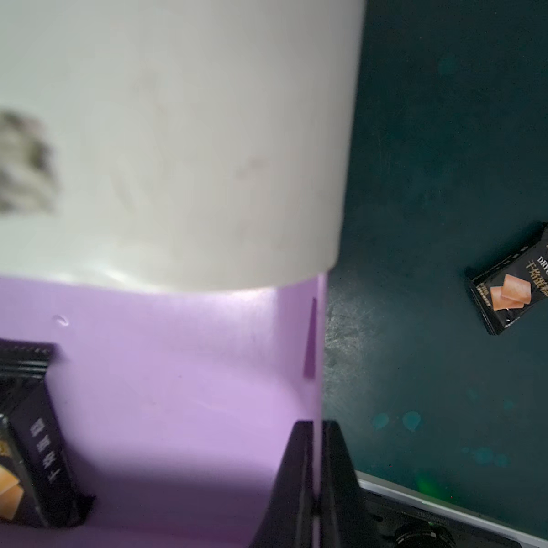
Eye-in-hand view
The purple drawer near [170, 361] is on the left or the right of the end effector?
Answer: Left for the purple drawer near [170, 361].
Project the fingertip-to-purple drawer near [170, 361] vector onto the approach axis: how long is it, in inches?
Answer: Estimated 1.7 inches.
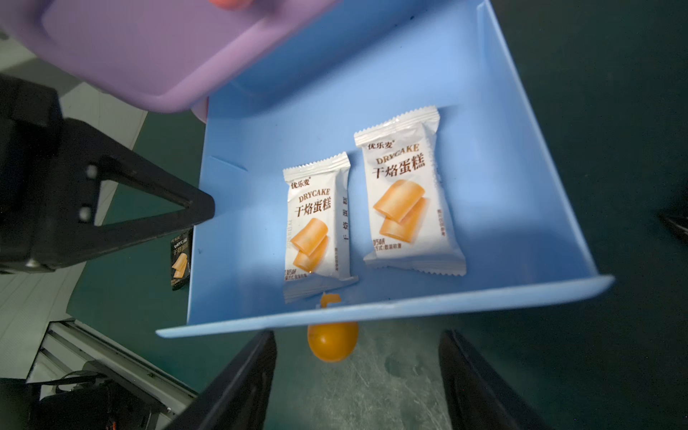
The purple drawer near [148, 56] is on the left or the right of the end effector?
Answer: Left for the purple drawer near [148, 56].
Project the fingertip-to-purple drawer near [148, 56] vector onto the approach axis: how long is it, in inches?
Answer: Estimated 3.1 inches.
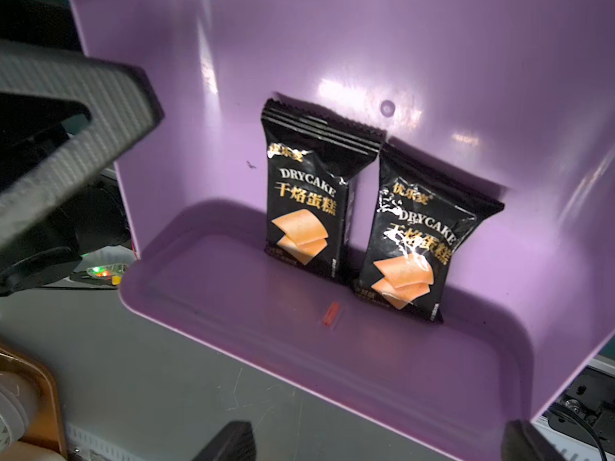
The cookies are on the left or the right of the end effector?
Answer: Right for the cookies.
Project the fingertip-to-cookies vector onto the approach axis: how long is it, in inches?
Answer: Estimated 4.4 inches.
